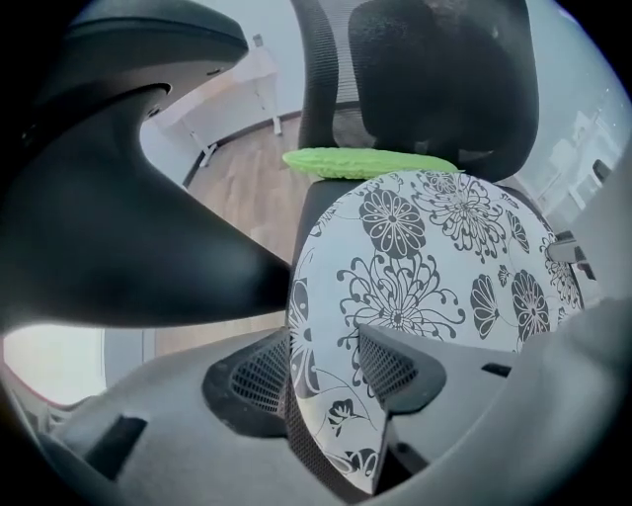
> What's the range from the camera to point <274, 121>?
The depth is 138 centimeters.
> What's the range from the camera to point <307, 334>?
The depth is 10 centimeters.
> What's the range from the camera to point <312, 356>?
The depth is 9 centimeters.
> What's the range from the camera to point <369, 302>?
The depth is 11 centimeters.
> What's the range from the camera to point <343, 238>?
The depth is 14 centimeters.
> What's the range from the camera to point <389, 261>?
The depth is 13 centimeters.
